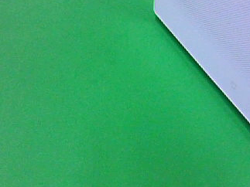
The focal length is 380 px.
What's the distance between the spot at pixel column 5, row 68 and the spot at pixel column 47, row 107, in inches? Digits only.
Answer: 3
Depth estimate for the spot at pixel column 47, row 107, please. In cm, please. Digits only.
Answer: 44
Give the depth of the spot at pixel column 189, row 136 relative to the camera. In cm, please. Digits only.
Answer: 41
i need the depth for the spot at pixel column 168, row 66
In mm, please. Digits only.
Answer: 466
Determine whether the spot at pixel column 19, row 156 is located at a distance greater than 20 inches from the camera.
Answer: no
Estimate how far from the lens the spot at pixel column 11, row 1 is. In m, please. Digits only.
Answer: 0.55
